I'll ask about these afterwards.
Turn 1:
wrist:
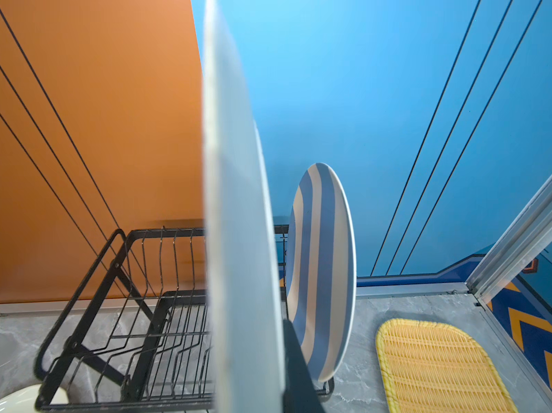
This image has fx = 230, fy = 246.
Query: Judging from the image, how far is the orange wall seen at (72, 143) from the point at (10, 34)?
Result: about 12.3 centimeters
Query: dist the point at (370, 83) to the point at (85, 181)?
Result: about 45.0 centimeters
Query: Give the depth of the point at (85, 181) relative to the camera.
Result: about 36.7 centimeters
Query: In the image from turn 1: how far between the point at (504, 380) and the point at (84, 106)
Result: about 79.8 centimeters
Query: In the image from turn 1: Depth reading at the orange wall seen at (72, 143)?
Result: about 32.9 centimeters
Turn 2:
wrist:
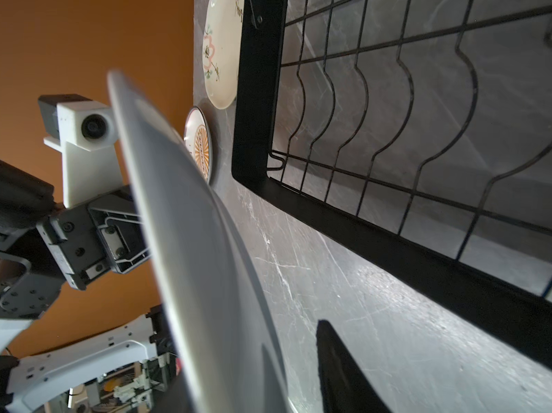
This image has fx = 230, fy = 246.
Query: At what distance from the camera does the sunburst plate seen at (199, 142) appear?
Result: about 57.1 centimeters
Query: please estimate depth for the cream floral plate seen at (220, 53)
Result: about 42.8 centimeters
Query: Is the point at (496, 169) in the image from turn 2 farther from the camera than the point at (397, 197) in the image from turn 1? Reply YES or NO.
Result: NO
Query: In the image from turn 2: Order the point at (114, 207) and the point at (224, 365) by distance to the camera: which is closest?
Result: the point at (224, 365)
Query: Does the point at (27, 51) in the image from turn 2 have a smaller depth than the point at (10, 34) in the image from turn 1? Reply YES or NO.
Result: NO
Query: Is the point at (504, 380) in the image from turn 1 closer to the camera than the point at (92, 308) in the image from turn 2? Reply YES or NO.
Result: YES
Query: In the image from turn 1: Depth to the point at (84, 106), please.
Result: about 30.0 centimeters
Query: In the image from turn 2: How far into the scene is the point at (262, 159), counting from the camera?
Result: about 29.1 centimeters
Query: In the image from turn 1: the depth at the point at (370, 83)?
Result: about 30.7 centimeters
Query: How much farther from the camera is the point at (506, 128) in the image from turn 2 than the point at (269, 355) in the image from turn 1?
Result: 6.4 centimeters
